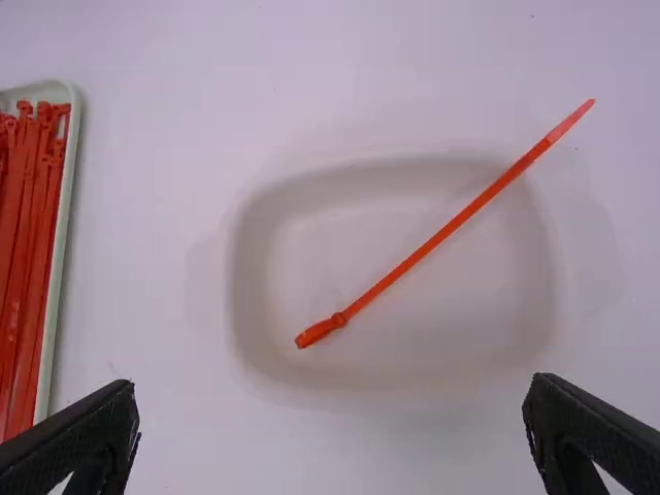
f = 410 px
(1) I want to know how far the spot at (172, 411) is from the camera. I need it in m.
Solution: I'd estimate 0.274m.
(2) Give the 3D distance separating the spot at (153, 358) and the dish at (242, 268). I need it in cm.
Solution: Approximately 10.1cm.
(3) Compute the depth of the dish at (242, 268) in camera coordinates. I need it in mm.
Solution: The camera is 256mm from the dish at (242, 268).
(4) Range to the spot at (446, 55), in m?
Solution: The camera is 0.293m from the spot at (446, 55).
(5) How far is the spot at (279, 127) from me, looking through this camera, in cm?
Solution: 30.8cm or so.
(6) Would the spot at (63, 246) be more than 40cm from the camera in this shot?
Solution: no
